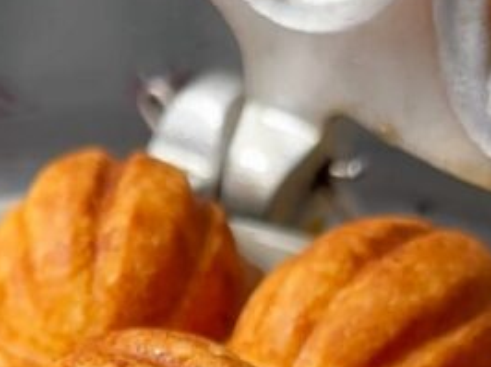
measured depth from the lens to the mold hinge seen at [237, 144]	36.9 cm
